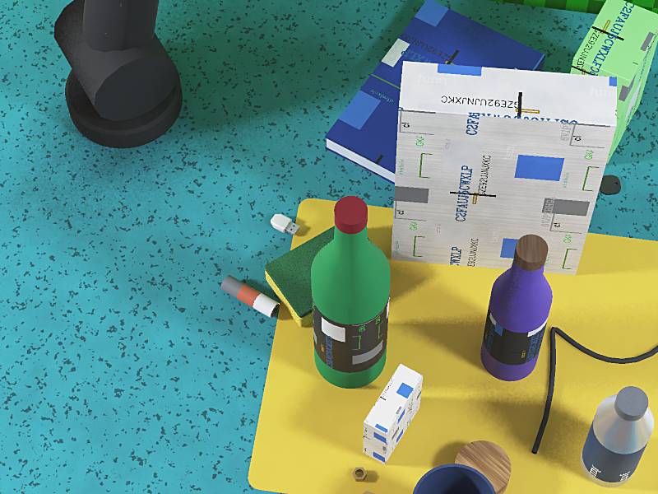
<question>I need to know if the surface at (394, 287) is closer than 3 metres to the camera.</question>
<answer>yes</answer>
<question>How far is the surface at (338, 164) away from the box @ (498, 163)?</question>
<answer>Looks like 0.30 metres.</answer>
<question>How far off is the box @ (498, 163) from whoever took this picture?</question>
<answer>That's 1.49 metres.</answer>
<question>Which one is more distant from the lens: the bottle @ (517, 313) or the surface at (338, 164)?</question>
<answer>The surface at (338, 164) lies farther out.</answer>
<question>Is the cylinder @ (487, 463) more than 3.1 metres from where the picture was taken?</question>
<answer>no</answer>
<question>If you measured straight from the cylinder @ (487, 463) to the bottle @ (517, 313) with a ruler, what would you get?</question>
<answer>~0.16 metres</answer>
<question>For the log: distance between the surface at (194, 151) and the surface at (406, 205)?</question>
<answer>Just about 0.30 metres.</answer>
